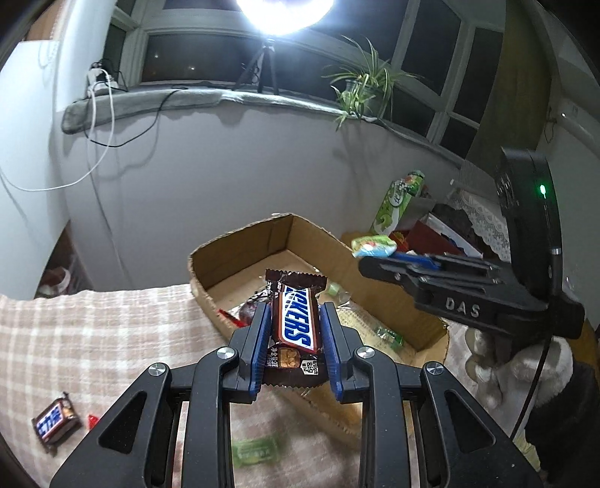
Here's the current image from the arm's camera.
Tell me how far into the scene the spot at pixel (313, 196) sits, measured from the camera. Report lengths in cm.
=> The camera is 73 centimetres from the spot at pixel (313, 196).
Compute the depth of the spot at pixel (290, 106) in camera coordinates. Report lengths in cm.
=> About 51 centimetres from the camera.
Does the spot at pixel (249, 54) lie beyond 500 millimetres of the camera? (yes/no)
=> Yes
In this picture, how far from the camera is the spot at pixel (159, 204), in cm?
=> The camera is 54 centimetres from the spot at pixel (159, 204).
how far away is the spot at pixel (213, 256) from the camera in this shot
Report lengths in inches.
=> The camera is 9 inches from the spot at pixel (213, 256).
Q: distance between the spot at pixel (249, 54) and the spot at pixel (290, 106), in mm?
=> ~831 millimetres
